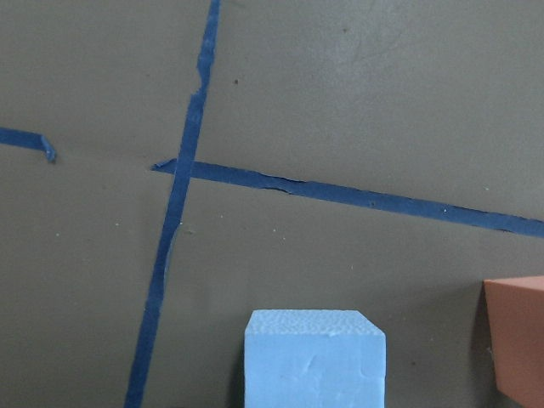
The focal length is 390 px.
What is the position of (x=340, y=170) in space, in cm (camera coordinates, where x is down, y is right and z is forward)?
(-1.9, 3.9, 22.5)

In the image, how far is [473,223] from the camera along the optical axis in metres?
0.221

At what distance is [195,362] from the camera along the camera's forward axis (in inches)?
8.50

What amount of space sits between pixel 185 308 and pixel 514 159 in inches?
8.05

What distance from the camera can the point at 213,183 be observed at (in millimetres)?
226

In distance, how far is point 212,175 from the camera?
0.226 m

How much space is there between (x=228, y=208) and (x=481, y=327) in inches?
6.08

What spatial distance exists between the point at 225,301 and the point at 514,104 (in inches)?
7.90

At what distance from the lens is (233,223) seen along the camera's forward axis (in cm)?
22.3

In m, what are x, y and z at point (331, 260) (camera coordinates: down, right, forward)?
(0.032, 0.032, 0.220)

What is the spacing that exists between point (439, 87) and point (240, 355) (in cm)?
19.0

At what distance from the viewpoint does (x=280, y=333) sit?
0.160 metres

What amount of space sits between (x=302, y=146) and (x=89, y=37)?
14.4 centimetres

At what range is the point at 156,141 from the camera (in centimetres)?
22.9

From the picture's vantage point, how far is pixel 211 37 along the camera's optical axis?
234 millimetres

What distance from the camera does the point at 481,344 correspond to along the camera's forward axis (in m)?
0.214

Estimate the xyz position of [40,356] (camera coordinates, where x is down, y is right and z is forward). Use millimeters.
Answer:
(86, -129, 218)

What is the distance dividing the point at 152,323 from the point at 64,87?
0.148 m
